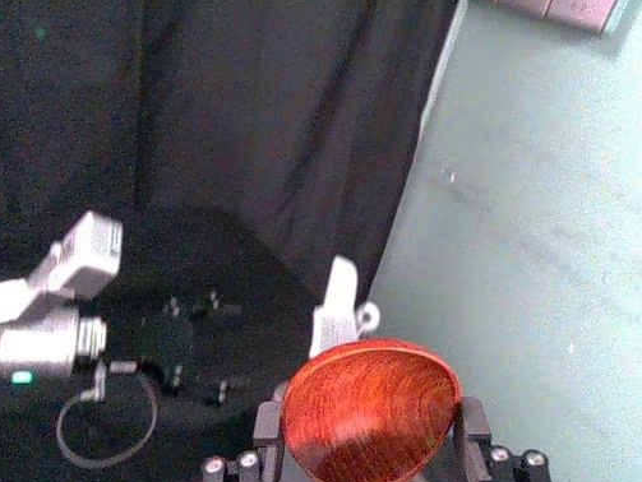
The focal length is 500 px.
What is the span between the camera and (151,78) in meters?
0.75

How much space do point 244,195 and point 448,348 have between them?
0.49 metres

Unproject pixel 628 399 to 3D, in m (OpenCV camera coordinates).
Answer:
(0.451, 0.233, 0.721)

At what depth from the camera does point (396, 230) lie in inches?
40.55

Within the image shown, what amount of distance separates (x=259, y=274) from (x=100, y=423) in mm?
355

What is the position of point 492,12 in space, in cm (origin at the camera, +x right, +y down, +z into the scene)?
(28.1, -37.7, 81.0)

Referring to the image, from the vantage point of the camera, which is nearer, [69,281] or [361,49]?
[69,281]

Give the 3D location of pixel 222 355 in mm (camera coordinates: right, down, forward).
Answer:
(-122, 142, 631)

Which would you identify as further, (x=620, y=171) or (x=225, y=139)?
(x=225, y=139)

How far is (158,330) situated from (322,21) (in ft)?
1.88

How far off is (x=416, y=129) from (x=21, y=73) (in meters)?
0.63

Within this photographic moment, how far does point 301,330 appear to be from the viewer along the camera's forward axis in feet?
2.34

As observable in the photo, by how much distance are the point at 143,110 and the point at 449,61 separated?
1.733 feet

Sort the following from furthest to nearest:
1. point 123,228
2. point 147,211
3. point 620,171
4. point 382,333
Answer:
point 382,333
point 147,211
point 123,228
point 620,171

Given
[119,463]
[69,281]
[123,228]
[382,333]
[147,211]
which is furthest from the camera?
[382,333]

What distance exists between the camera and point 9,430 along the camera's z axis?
466 millimetres

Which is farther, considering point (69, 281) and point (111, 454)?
point (111, 454)

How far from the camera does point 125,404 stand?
0.52 m

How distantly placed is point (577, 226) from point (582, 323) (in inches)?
5.90

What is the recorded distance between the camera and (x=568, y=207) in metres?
0.75

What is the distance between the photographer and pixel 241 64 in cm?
79.5

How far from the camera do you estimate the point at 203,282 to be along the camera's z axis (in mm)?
754

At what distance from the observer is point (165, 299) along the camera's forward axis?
70.2 centimetres
